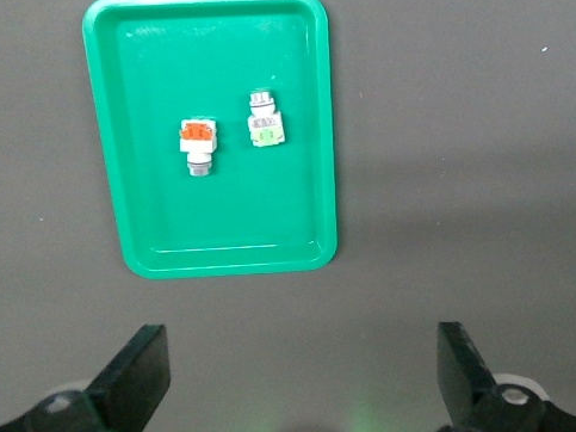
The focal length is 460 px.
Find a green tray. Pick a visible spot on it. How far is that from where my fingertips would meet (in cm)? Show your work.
Where the fingertips would meet: at (304, 354), depth ≈ 16.4 cm
Green tray: at (175, 57), depth ≈ 53.0 cm
Ahead = object depth − fingertip depth = 53.0 − 16.4 = 36.6 cm
Right of the fingertips ≈ -17.2 cm
Down from the fingertips ≈ -20.2 cm
Distance = √(ahead² + right² + down²) = √(36.6² + (-17.2)² + (-20.2)²) = 45.2 cm
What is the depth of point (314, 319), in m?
0.63
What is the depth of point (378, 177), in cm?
58.3
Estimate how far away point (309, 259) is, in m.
0.58
